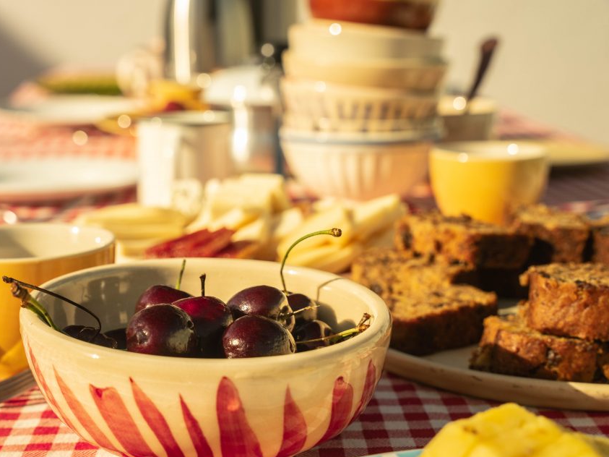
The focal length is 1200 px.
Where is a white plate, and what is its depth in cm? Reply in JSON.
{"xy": [35, 178], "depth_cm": 105.3}
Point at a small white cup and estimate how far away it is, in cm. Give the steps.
Position in the image: (182, 156)
Edge pixels: (141, 203), (220, 112)
Apparent size = sqrt((220 - 141)^2 + (203 - 112)^2) = 121 px
Real size: about 9.7 cm
Distance = focal length * real size / apparent size = 1200 * 9.7 / 121 = 96.2 cm
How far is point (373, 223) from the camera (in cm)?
81.4
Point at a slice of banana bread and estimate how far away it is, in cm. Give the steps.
Position in the image: (461, 241)
Edge pixels: (396, 229), (528, 252)
Apparent size = sqrt((528 - 396)^2 + (252 - 229)^2) = 134 px
Real size: about 8.3 cm
Distance = focal length * real size / apparent size = 1200 * 8.3 / 134 = 74.3 cm
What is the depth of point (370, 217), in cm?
81.2
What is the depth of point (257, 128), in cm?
107.5
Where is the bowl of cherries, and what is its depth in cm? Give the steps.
Position in the image: (204, 359)
Edge pixels: (29, 359), (381, 362)
Apparent size = sqrt((381 - 29)^2 + (362 - 359)^2) = 352 px
Real size: about 15.5 cm
Distance = focal length * real size / apparent size = 1200 * 15.5 / 352 = 52.8 cm
